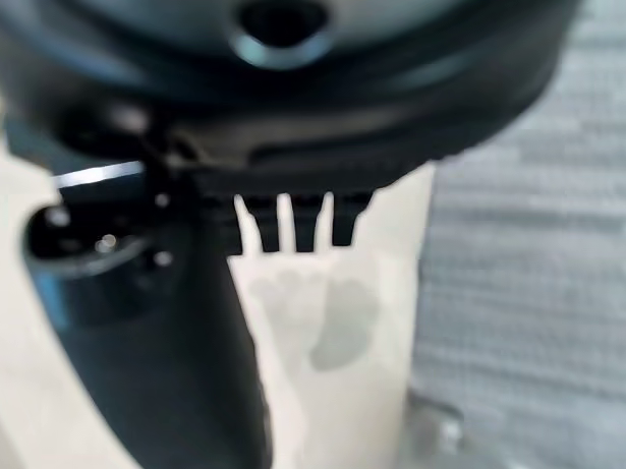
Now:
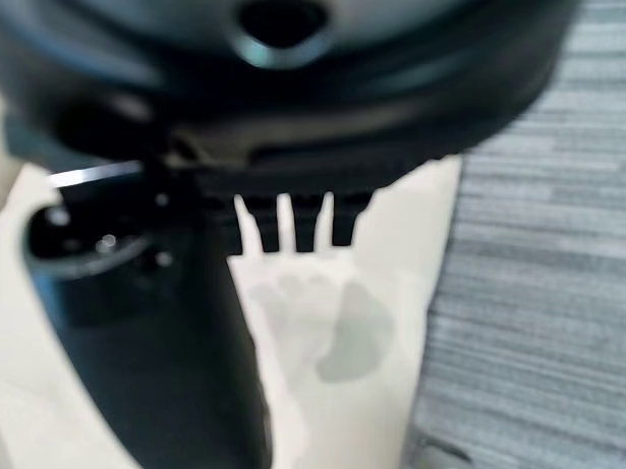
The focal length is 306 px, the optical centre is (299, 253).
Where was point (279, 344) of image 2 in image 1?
[278, 315]
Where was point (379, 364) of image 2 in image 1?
[377, 325]
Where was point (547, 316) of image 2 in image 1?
[522, 273]
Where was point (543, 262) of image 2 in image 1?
[515, 223]
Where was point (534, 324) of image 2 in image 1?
[511, 281]
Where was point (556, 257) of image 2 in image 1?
[527, 217]
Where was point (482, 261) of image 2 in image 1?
[459, 227]
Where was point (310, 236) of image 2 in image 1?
on the gripper
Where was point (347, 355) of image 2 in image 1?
[346, 318]
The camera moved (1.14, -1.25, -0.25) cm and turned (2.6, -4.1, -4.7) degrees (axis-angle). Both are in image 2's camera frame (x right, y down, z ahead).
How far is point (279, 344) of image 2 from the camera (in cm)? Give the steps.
In image 1: (278, 315)
Lens distortion: small
With the camera's turn undone = (278, 315) rotated by (-2.6, 4.1, 4.7) degrees = (294, 328)
Disparity in y = 328 - 344 = -16 px
Pixels from centre = 328 - 253 = 75 px
Depth = (focal length * move down - pixels from centre * move ahead) / disparity = (306 * (-1.25) - 75 * (-0.25)) / (-16) = (-382.5 - (-18.75)) / (-16) = -363.75 / (-16) = 22.7 cm
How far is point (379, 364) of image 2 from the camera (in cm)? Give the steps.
In image 1: (377, 325)
Lens distortion: small
With the camera's turn undone = (377, 325) rotated by (-2.6, 4.1, 4.7) degrees = (395, 349)
Disparity in x = 395 - 379 = 16 px
Pixels from centre = 395 - 299 = 96 px
Depth = (focal length * move right - pixels from centre * move ahead) / disparity = (306 * 1.14 - 96 * (-0.25)) / 16 = (348.84 - (-24)) / 16 = 372.84 / 16 = 23.3 cm
